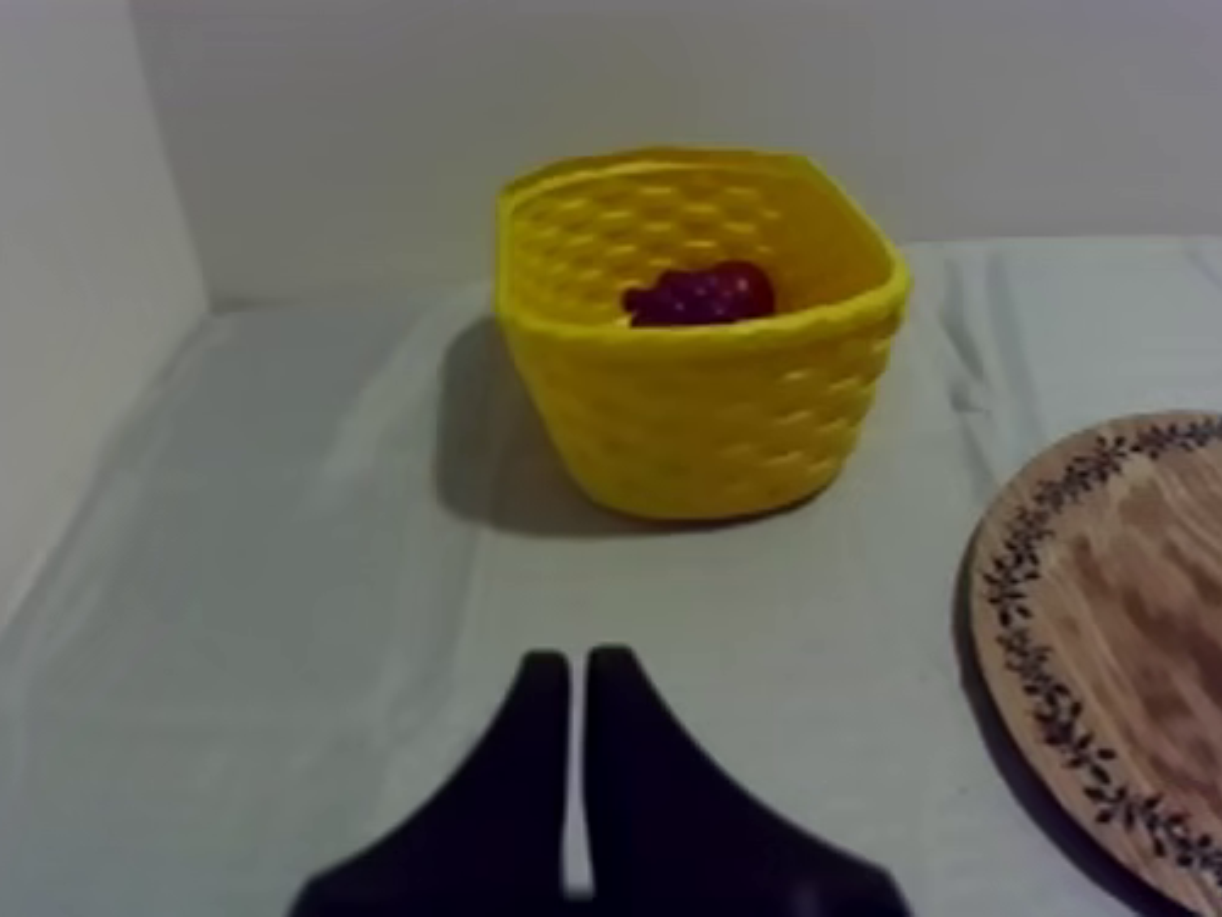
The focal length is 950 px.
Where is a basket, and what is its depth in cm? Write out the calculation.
Pixel: (708, 415)
Edge pixels: (501, 334), (896, 334)
Size in pixels = 896 - 501 = 395 px
True size ≈ 17.4 cm
Distance from the camera = focal length · true size / size in pixels = 950 · 17.4 / 395 = 41.8 cm
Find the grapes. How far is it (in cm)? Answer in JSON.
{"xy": [701, 296], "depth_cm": 52.1}
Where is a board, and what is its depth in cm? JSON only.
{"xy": [1198, 637], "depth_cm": 33.3}
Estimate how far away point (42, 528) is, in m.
0.51
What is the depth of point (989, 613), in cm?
36.5
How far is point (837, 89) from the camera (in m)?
0.61
